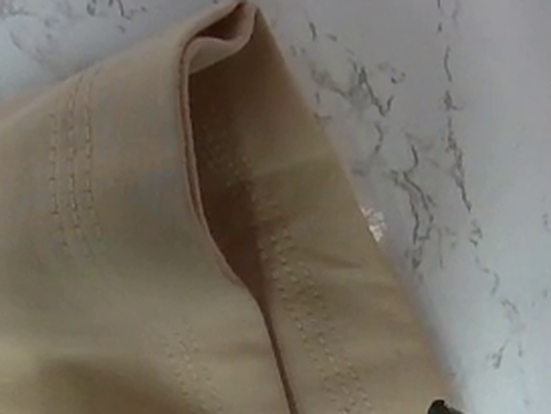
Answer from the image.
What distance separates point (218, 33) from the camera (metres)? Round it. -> 0.15 m
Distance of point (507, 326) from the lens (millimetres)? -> 176 mm
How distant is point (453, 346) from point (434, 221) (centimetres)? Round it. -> 3 cm
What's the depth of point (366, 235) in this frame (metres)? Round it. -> 0.17 m
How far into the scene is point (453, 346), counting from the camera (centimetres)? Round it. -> 18 cm
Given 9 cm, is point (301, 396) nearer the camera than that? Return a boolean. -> false
